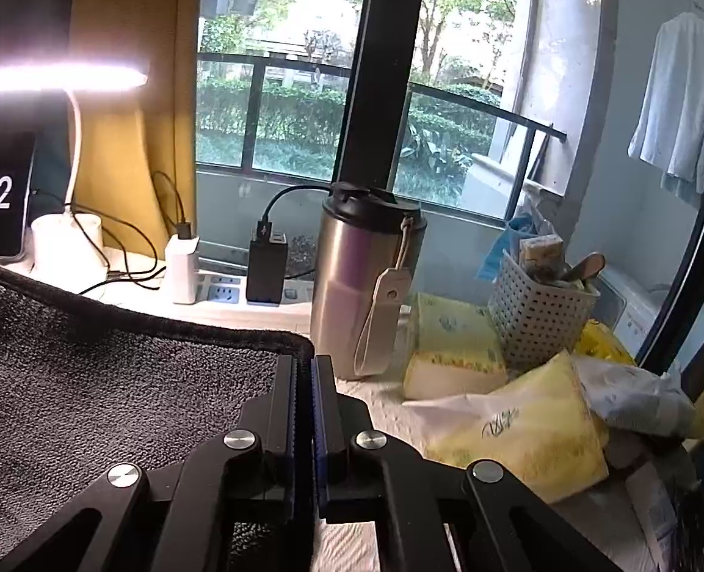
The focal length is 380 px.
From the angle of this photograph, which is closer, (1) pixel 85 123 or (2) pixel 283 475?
(2) pixel 283 475

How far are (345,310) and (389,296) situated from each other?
40 millimetres

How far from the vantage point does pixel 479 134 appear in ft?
7.04

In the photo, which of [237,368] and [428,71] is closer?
[237,368]

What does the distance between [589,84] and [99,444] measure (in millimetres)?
2374

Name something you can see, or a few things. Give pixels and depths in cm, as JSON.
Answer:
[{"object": "steel tumbler", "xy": [362, 277], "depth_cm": 29.2}, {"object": "white basket", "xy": [540, 313], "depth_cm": 35.0}, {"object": "power strip", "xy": [221, 287], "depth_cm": 39.3}, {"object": "towel", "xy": [63, 405], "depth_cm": 12.3}]

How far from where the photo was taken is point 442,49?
78.70 inches

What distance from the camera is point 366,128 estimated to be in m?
0.47

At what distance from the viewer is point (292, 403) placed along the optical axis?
0.323 feet

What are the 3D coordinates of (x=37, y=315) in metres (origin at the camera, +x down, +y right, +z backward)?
(0.017, -0.156, -0.140)

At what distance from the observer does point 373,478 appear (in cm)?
7.4

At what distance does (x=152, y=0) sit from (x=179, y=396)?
0.37 meters

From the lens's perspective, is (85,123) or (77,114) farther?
(85,123)

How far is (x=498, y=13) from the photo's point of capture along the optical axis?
1866 mm

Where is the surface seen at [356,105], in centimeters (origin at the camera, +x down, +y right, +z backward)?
(-23.4, 1.2, -45.2)

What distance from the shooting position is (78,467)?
0.344ft

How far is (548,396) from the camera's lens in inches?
8.09

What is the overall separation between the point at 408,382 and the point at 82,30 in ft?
1.65
